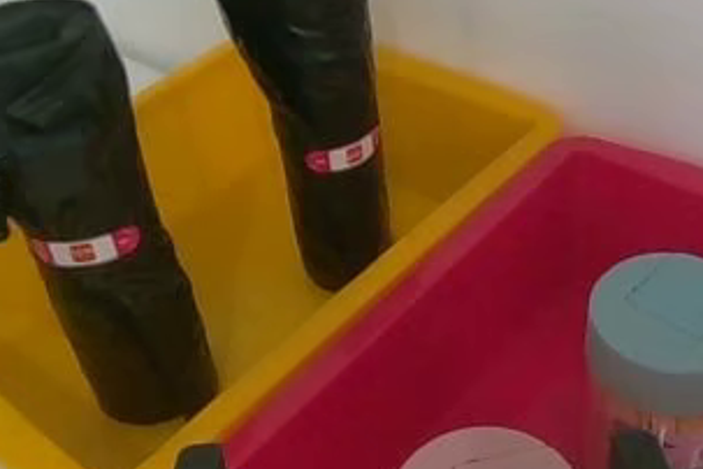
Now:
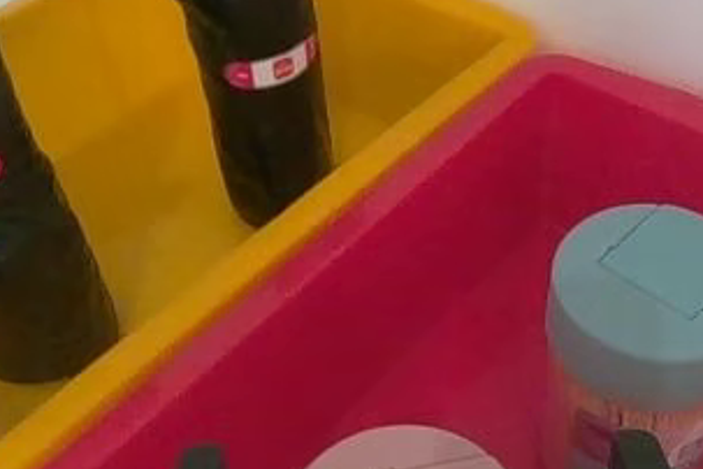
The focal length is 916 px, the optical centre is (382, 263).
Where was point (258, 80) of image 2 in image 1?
[334, 165]
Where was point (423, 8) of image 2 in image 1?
[466, 101]
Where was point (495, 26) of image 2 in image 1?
[527, 116]
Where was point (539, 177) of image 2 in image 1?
[570, 239]
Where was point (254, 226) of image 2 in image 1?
[330, 290]
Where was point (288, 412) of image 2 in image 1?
[372, 435]
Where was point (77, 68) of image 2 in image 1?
[170, 159]
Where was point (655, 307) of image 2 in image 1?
[670, 331]
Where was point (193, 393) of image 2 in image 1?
[303, 413]
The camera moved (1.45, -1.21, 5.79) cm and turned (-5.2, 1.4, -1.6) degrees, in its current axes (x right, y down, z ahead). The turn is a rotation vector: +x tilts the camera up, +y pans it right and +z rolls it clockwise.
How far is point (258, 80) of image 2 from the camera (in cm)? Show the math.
Same point in image 1: (334, 165)
Lens distortion: small
Corrected for the turn = (334, 165) rotated by (5.2, -1.4, 1.6) degrees = (315, 78)
Parallax in x = 315 - 258 = 57 px
Pixels from centre = 315 - 382 = -67 px
Depth = (focal length * move right - pixels from centre * move ahead) / parallax = (916 * 1.45 - (-67) * 5.79) / 57 = (1328.2 - (-387.93)) / 57 = 1716.13 / 57 = 30.1 cm
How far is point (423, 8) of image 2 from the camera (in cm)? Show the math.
Same point in image 1: (466, 101)
Lens distortion: small
Corrected for the turn = (466, 101) rotated by (5.2, -1.4, 1.6) degrees = (451, 16)
Parallax in x = 451 - 423 = 28 px
Pixels from centre = 451 - 382 = 69 px
Depth = (focal length * move right - pixels from centre * move ahead) / parallax = (916 * 1.45 - 69 * 5.79) / 28 = (1328.2 - 399.51) / 28 = 928.69 / 28 = 33.2 cm
